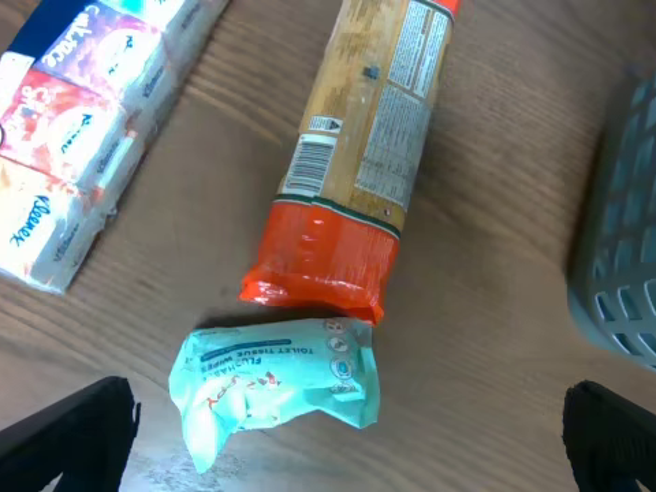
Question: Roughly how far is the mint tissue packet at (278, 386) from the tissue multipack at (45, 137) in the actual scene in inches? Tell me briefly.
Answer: 7.2 inches

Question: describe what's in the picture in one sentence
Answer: A Kleenex multipack, a long tan and red-orange packet, a pack of toilet tissue wipes and part of a grey-green slotted basket sit on a wood-grain surface, with black gripper fingers at the lower edges.

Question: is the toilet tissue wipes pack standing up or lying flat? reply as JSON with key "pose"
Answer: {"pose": "lying flat"}

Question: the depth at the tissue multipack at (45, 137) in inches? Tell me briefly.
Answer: The depth is 9.7 inches.

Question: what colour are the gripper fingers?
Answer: black

